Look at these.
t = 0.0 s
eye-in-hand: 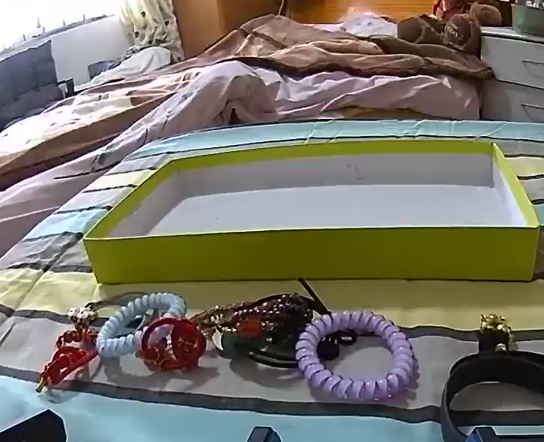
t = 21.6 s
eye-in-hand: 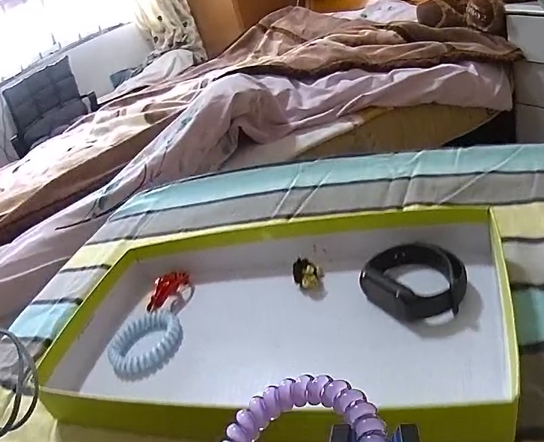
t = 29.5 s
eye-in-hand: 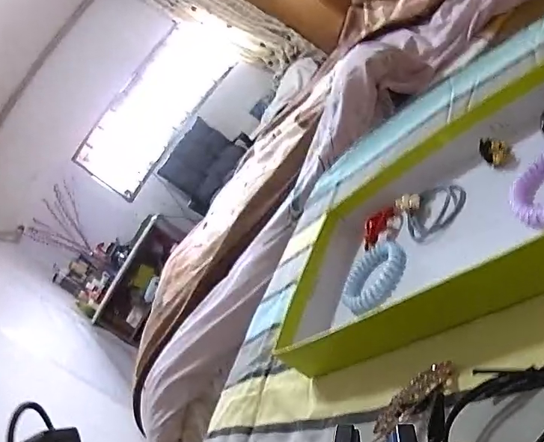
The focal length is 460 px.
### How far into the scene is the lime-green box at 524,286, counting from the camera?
6.9 inches.

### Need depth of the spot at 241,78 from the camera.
122.1 inches.

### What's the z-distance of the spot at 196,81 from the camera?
121.5 inches.

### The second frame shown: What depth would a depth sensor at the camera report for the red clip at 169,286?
13.1 inches.

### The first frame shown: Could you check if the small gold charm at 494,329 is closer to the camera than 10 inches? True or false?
True.

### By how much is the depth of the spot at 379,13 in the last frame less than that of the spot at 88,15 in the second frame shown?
29.9 inches.

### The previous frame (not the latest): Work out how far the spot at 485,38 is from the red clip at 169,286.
47.9 inches.

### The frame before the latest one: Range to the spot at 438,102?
42.6 inches.

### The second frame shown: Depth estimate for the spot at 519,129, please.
48.8 inches.

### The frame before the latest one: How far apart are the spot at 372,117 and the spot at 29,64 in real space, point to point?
99.8 inches.

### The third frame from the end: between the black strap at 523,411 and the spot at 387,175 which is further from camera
The spot at 387,175.

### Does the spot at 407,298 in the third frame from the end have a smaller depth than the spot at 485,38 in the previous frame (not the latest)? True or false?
True.

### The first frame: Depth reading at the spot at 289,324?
8.1 inches.

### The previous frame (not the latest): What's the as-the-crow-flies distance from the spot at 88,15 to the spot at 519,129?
105.6 inches.

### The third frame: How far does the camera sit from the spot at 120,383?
85.8 inches.

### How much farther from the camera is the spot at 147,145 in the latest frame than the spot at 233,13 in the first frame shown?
25.4 inches.

